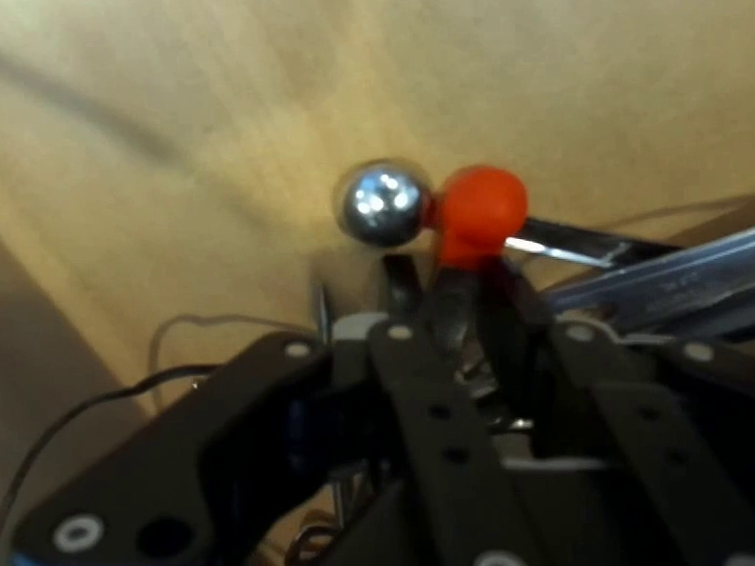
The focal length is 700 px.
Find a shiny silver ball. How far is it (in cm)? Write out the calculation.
Position in the image: (384, 204)
Edge pixels: (339, 191), (426, 214)
Apparent size = sqrt((426 - 339)^2 + (214 - 191)^2) = 90 px
Actual size ≈ 2.1 cm
Distance = focal length * actual size / apparent size = 700 * 2.1 / 90 = 16.3 cm
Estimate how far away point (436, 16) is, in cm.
15.0
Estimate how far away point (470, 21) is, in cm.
15.1
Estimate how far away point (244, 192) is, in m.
0.17
